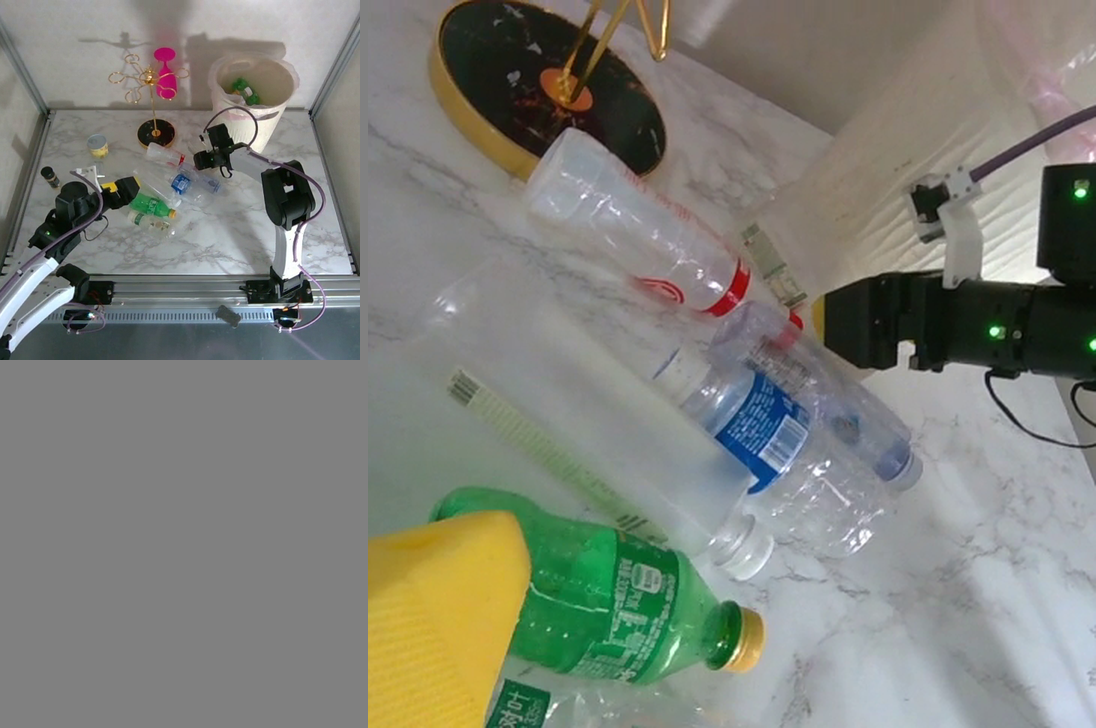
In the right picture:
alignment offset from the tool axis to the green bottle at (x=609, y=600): Left: 8.7 centimetres / down: 12.9 centimetres
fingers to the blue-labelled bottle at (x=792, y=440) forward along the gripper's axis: 20.9 centimetres
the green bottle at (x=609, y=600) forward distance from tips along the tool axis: 9.1 centimetres
